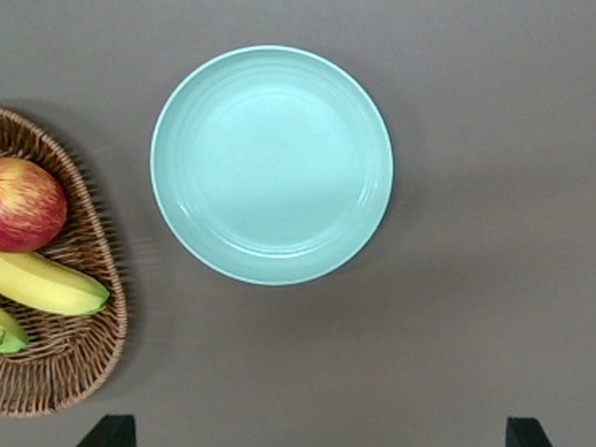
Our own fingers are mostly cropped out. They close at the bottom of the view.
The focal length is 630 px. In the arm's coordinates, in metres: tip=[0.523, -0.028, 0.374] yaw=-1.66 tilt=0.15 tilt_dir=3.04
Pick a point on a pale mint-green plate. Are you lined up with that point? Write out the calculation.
Pale mint-green plate: at (269, 147)
Going straight down, the gripper lands at: (350, 161)
Gap right in the image ≈ -0.067 m
Gap up in the image ≈ 0.012 m
Image right, in the arm's axes = (cos(yaw), sin(yaw)) = (cos(-1.66), sin(-1.66)) = (-0.089, -0.996)
Image up, in the arm's axes = (-sin(yaw), cos(yaw)) = (0.996, -0.089)
Move = gap right · image right + gap up · image up = -0.067 · (-0.089, -0.996) + 0.012 · (0.996, -0.089) = (0.018, 0.066) m
Target = tip + move = (0.523, -0.028) + (0.018, 0.066) = (0.541, 0.038) m
Length of the move = √(0.018² + 0.066²) = 0.068 m
Lined up (within 0.02 m)? 0.068 ≥ 0.02, so no
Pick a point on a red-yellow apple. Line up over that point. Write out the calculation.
Red-yellow apple: at (12, 207)
Going straight down, the gripper lands at: (350, 161)
Gap right in the image ≈ -0.252 m
Gap up in the image ≈ -0.015 m
Image right, in the arm's axes = (cos(yaw), sin(yaw)) = (cos(-1.66), sin(-1.66)) = (-0.089, -0.996)
Image up, in the arm's axes = (-sin(yaw), cos(yaw)) = (0.996, -0.089)
Move = gap right · image right + gap up · image up = -0.252 · (-0.089, -0.996) + (-0.015) · (0.996, -0.089) = (0.007, 0.252) m
Target = tip + move = (0.523, -0.028) + (0.007, 0.252) = (0.530, 0.224) m
Length of the move = √(0.007² + 0.252²) = 0.252 m
Lined up before the move (within 0.02 m)? 0.252 ≥ 0.02, so no
